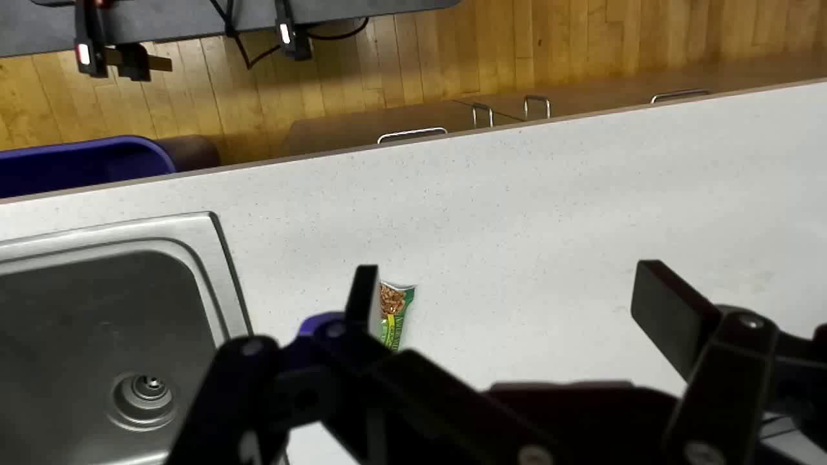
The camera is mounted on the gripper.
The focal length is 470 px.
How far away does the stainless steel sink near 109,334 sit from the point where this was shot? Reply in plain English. The camera's distance to the stainless steel sink near 109,334 comes out to 27.9 inches.
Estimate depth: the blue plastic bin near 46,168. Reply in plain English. Looking through the camera, the blue plastic bin near 46,168 is about 40.0 inches away.
